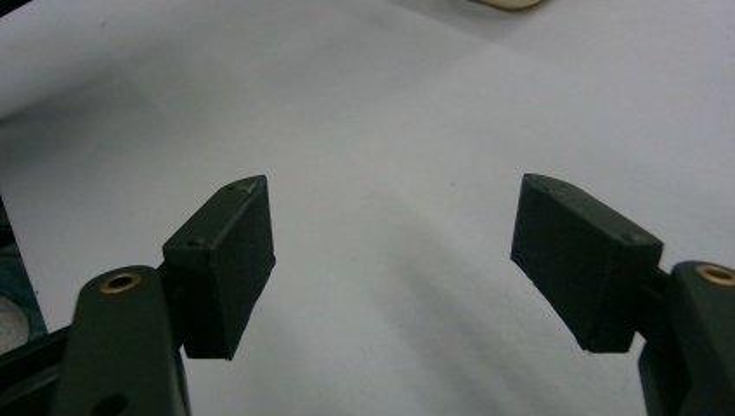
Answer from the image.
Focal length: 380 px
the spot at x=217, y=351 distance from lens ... 7.5 cm
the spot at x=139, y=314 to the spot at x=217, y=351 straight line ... 1.9 cm
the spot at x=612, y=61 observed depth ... 20.5 cm
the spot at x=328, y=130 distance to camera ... 22.1 cm
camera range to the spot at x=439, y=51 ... 24.0 cm
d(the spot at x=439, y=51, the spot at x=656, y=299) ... 20.7 cm
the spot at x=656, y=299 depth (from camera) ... 7.0 cm
